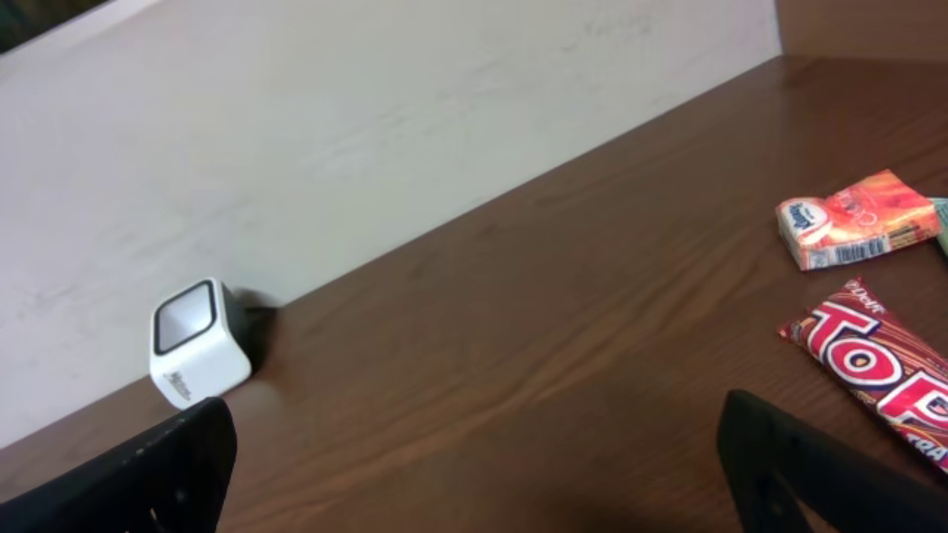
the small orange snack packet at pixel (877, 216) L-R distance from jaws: 25 cm to the right
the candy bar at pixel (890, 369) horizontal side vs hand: right
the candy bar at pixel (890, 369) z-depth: 23 cm
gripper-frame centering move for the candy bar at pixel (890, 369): 20 cm to the right and 7 cm down
